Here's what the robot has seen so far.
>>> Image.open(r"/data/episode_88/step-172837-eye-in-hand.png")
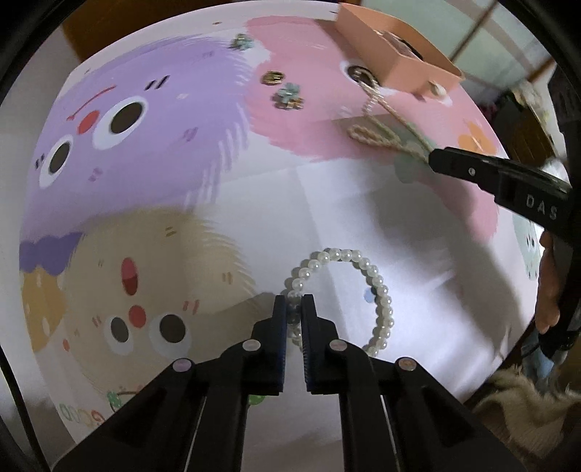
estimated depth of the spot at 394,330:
13.4 centimetres.
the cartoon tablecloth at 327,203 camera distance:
14.5 centimetres.
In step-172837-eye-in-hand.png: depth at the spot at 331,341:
8.0 centimetres.
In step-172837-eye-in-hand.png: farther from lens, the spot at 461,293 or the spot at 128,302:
The spot at 461,293.
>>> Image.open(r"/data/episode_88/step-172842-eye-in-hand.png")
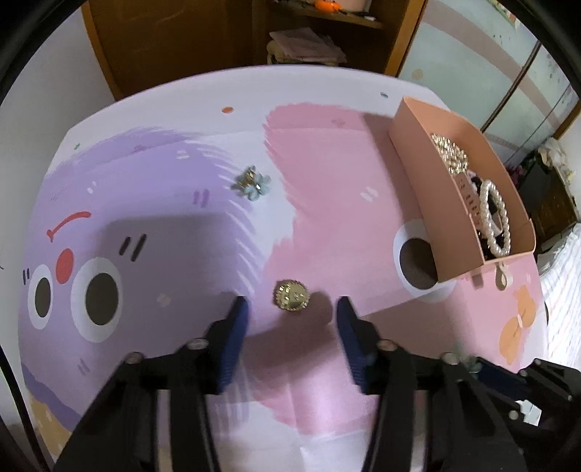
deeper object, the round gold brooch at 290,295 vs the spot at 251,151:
The spot at 251,151.
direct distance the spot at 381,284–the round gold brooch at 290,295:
6.3 centimetres.
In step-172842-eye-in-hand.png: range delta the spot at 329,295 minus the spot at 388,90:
-11.0 centimetres.
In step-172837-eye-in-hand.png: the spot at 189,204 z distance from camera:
13.5 centimetres.
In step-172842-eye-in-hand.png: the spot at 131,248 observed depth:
13.7 centimetres.
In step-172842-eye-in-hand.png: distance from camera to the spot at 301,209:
15.7 centimetres.
